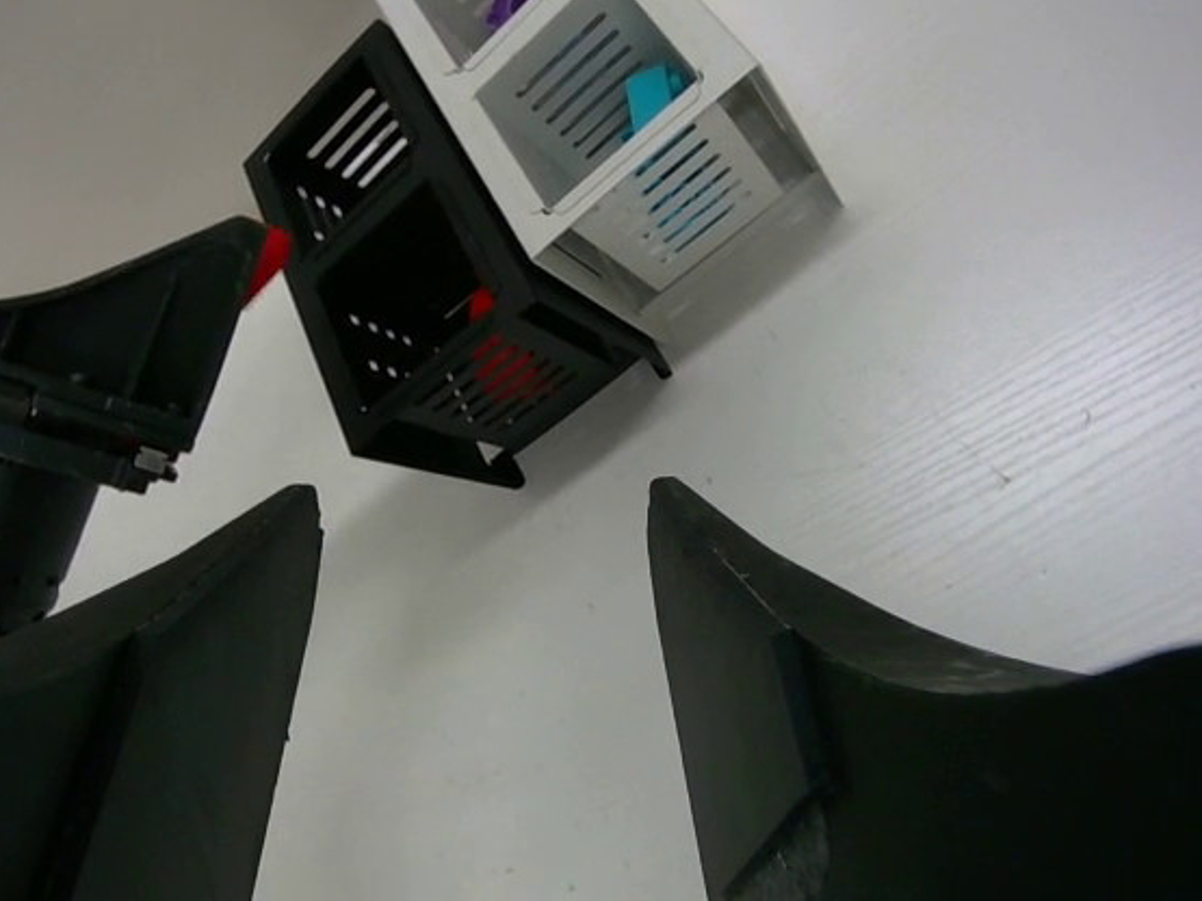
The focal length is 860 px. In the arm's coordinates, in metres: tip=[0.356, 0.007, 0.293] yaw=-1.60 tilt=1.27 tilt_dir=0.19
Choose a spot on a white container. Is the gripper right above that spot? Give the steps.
White container: pixel (618, 209)
Where the gripper would land: (870, 597)
Error right in the picture ≈ -0.046 m
Error up in the picture ≈ 0.145 m
Picture right, in the arm's axes = (cos(yaw), sin(yaw)) = (cos(-1.60), sin(-1.60)) = (-0.029, -1.000)
Picture up, in the arm's axes = (-sin(yaw), cos(yaw)) = (1.000, -0.029)
Move = error right * picture right + error up * picture up = -0.046 * (-0.029, -1.000) + 0.145 * (1.000, -0.029) = (0.146, 0.042) m
New position = tip + move = (0.356, 0.007) + (0.146, 0.042) = (0.502, 0.049) m
Length of the move = sqrt(0.146^2 + 0.042^2) = 0.152 m
Lined up (within 0.02 m)? 0.152 >= 0.02, so no
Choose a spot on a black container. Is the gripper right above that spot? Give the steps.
Black container: pixel (453, 349)
Where the gripper would land: (870, 597)
Error right in the picture ≈ -0.113 m
Error up in the picture ≈ 0.094 m
Picture right, in the arm's axes = (cos(yaw), sin(yaw)) = (cos(-1.60), sin(-1.60)) = (-0.029, -1.000)
Picture up, in the arm's axes = (-sin(yaw), cos(yaw)) = (1.000, -0.029)
Move = error right * picture right + error up * picture up = -0.113 * (-0.029, -1.000) + 0.094 * (1.000, -0.029) = (0.097, 0.110) m
New position = tip + move = (0.356, 0.007) + (0.097, 0.110) = (0.453, 0.117) m
Length of the move = sqrt(0.097^2 + 0.110^2) = 0.147 m
Lined up (within 0.02 m)? 0.147 >= 0.02, so no
